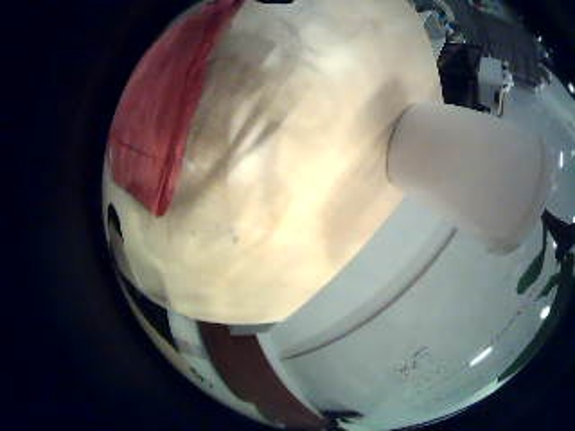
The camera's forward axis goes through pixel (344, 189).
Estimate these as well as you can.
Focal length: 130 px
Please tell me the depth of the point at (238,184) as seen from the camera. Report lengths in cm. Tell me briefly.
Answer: Looks like 10.0 cm.
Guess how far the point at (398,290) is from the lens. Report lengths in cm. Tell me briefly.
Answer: I'd estimate 56.5 cm.
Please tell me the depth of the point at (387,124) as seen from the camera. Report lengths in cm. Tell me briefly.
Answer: Around 16.6 cm.
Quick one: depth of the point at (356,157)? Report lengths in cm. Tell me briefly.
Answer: It's about 16.3 cm away.
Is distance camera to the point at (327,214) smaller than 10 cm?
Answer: Nope
